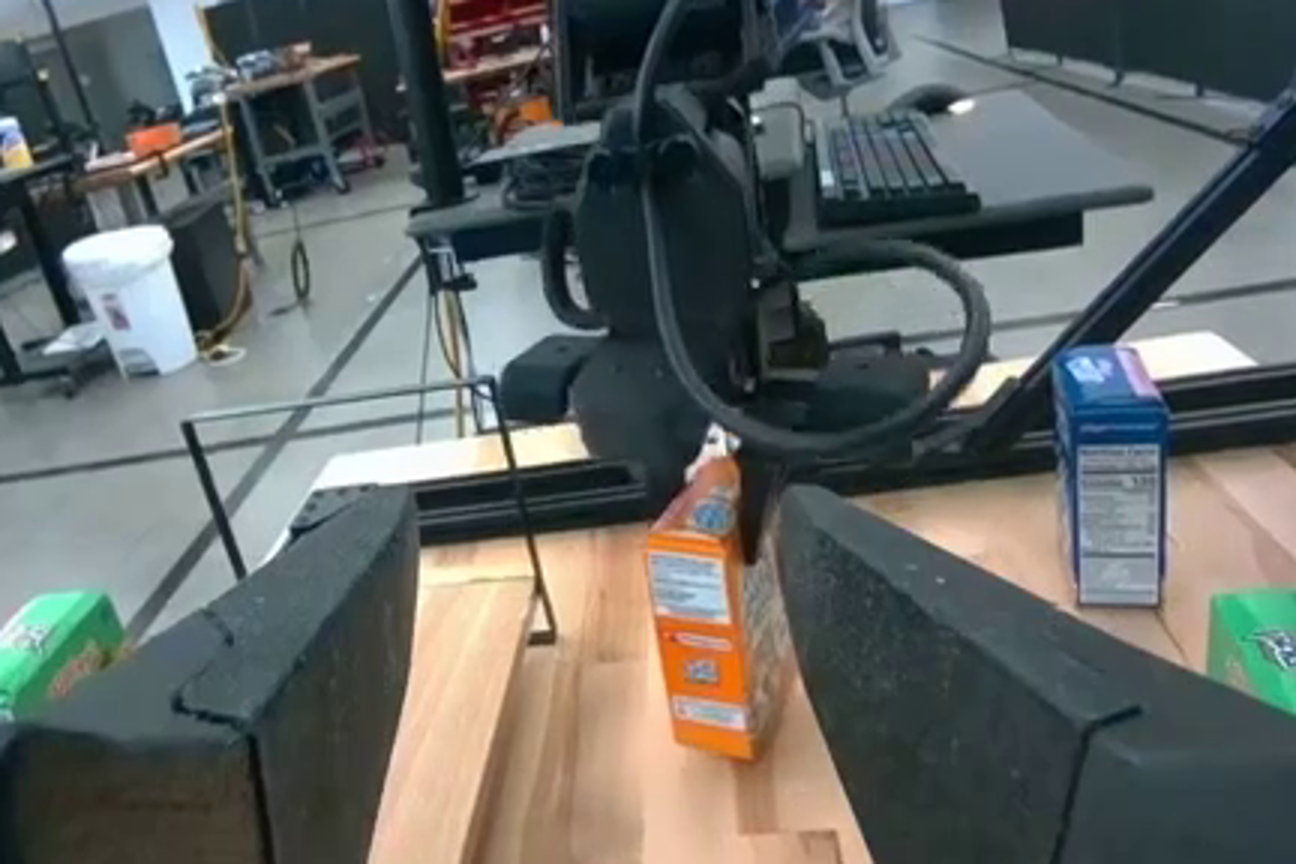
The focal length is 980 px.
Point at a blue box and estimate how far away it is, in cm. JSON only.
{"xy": [1114, 421], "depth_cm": 48.1}
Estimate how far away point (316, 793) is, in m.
0.070
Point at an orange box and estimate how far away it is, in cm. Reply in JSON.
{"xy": [715, 592], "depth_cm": 44.1}
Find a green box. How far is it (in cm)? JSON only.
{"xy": [55, 646], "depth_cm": 41.1}
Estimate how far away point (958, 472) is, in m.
0.658
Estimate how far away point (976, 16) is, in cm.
563.3
